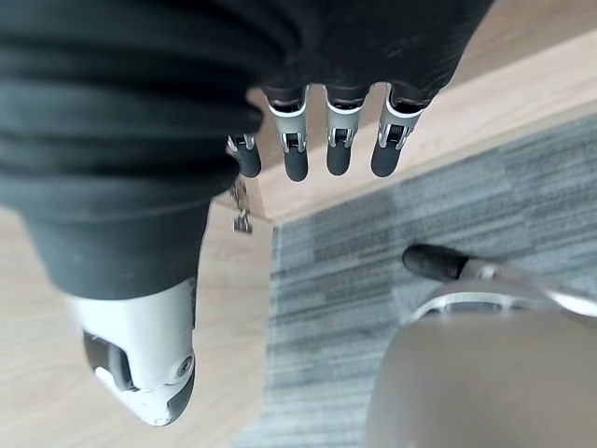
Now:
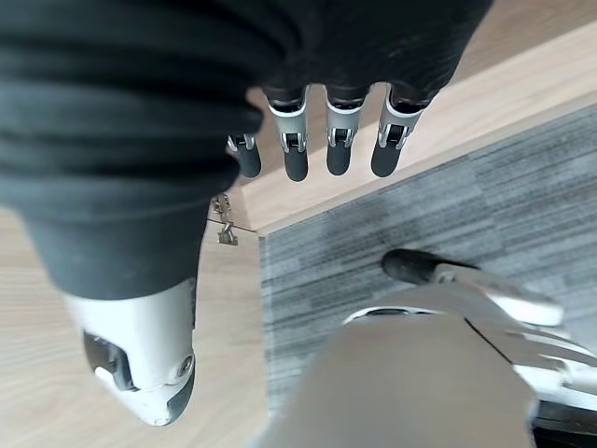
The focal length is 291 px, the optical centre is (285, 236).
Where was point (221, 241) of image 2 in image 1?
[236, 228]
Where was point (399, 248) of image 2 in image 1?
[422, 243]
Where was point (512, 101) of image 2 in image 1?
[550, 91]
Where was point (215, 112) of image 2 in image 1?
on the gripper
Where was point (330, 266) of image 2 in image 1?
[347, 259]
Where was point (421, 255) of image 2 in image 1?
[445, 251]
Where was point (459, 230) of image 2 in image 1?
[486, 226]
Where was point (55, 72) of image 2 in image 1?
on the gripper
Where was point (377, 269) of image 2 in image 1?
[397, 263]
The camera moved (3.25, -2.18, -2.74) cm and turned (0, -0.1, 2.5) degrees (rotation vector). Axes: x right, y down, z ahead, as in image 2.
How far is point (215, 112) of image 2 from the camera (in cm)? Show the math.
Same point in image 1: it moves with the camera, so can't triangulate
Estimated depth ~ 5.2 cm
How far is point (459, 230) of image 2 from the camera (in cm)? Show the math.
Same point in image 1: (486, 226)
Lens distortion: small
With the camera's turn undone = (486, 226) rotated by (0, 0.1, -2.5) degrees = (486, 217)
Disparity in x = 486 - 459 = 27 px
Pixels from centre = 486 - 285 = 201 px
Depth = (focal length * move right - pixels from centre * move ahead) / disparity = (291 * 3.25 - 201 * (-2.74)) / 27 = (945.75 - (-550.74)) / 27 = 1496.49 / 27 = 55.4 cm
